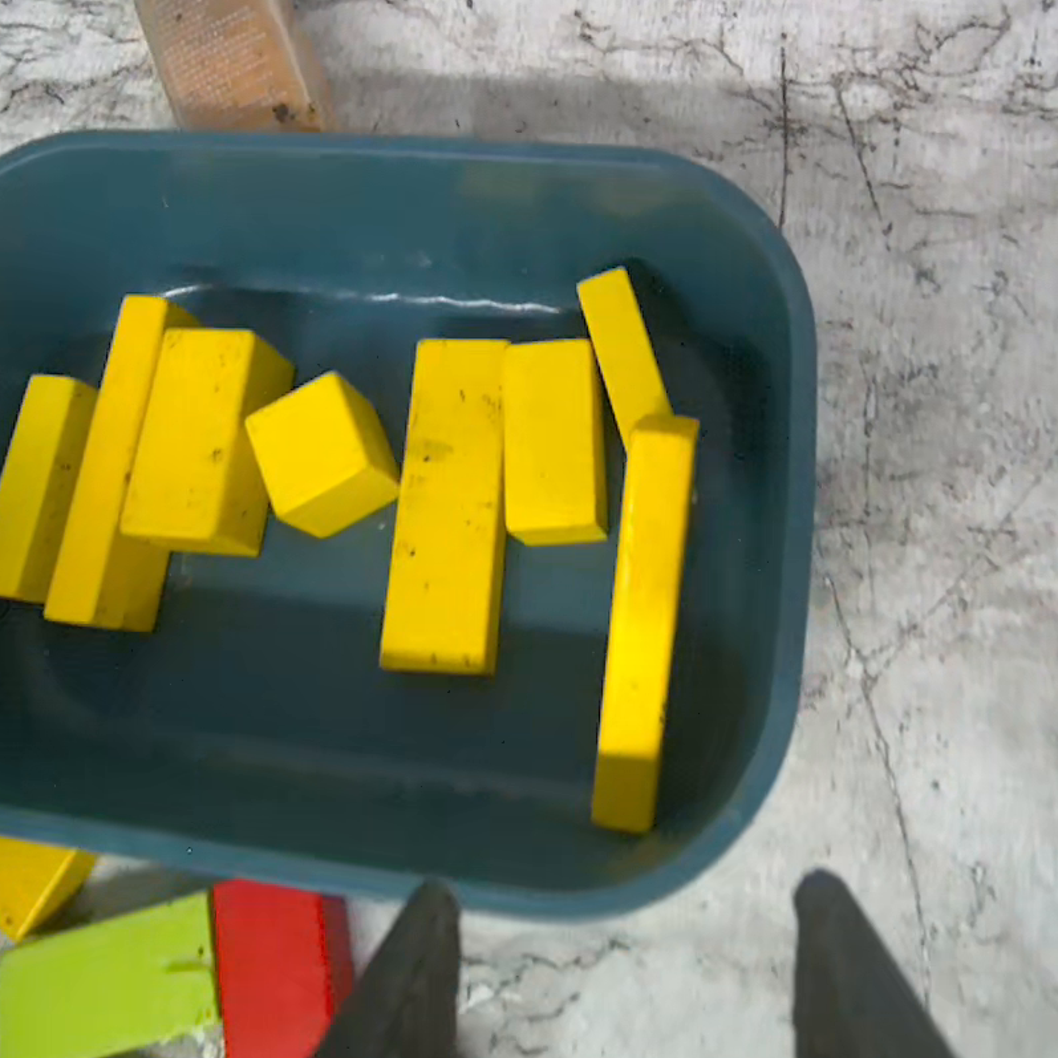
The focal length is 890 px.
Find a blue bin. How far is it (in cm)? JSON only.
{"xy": [222, 746], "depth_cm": 25.7}
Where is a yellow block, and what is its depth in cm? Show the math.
Pixel: (195, 503)
Edges: (187, 550), (231, 330)
Span in pixels = sqrt((231 - 187)**2 + (550 - 330)**2) = 224 px
Real span ~ 6.0 cm
Distance = focal length * real span / span in pixels = 890 * 6.0 / 224 = 23.8 cm
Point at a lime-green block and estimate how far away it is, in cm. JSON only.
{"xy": [116, 985], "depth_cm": 23.2}
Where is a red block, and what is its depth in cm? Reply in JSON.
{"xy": [283, 935], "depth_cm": 23.0}
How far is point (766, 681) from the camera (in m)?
0.187
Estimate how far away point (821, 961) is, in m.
0.085
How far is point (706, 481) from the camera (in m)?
0.259
